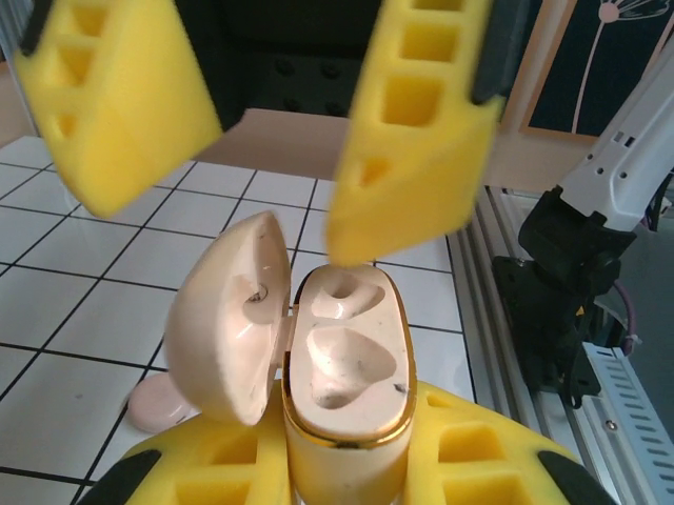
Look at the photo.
Input: Check if the case near column 343, row 368 is closer to camera than the flat pink disc near column 156, row 400.
Output: Yes.
Input: Distance of the spot at pixel column 306, row 459 from the lens?
Output: 2.5 in.
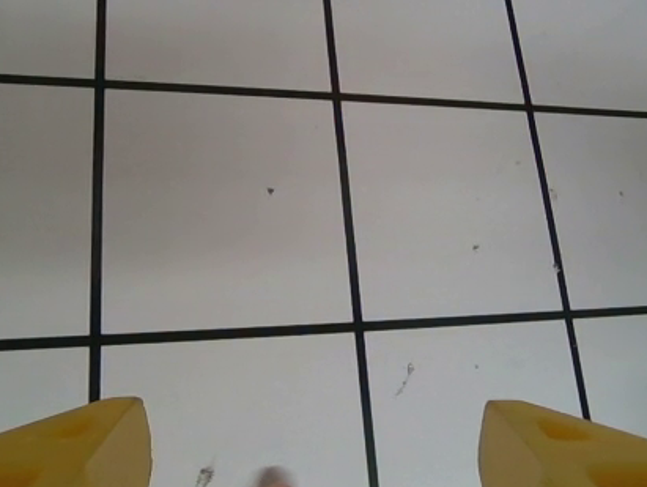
Input: Check if the spot at pixel column 183, row 338 is closer to camera than the spot at pixel column 339, row 87.
Output: Yes.
Input: Distance of the spot at pixel column 356, row 256 from the lens?
Output: 10.2 in.
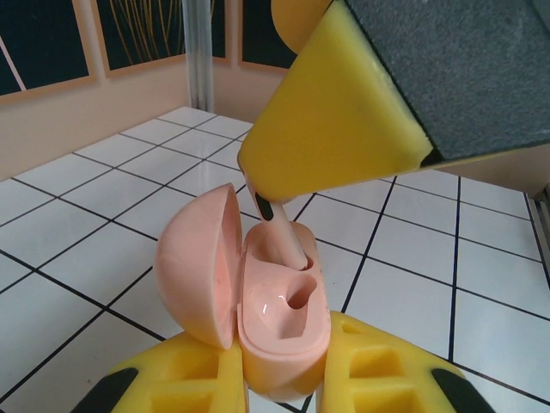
Input: Check if the pale pink charging case near column 284, row 323 is closer to camera than the spot at pixel column 277, row 67.
Output: Yes.
Input: Distance of the spot at pixel column 339, row 332 from the lens?
Output: 2.9 in.
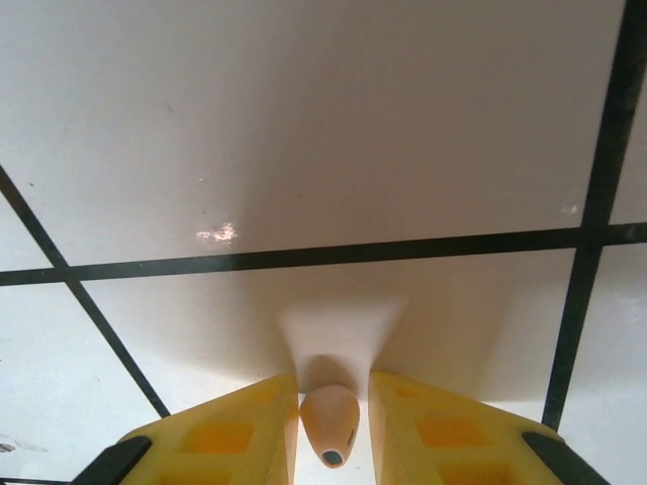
Input: Check if the tiled floor near column 304, row 132 is closer to camera than the earbud near column 331, row 425.
Output: Yes.
Input: Distance of the spot at pixel column 157, row 318 from the lens?
Output: 3.5 in.
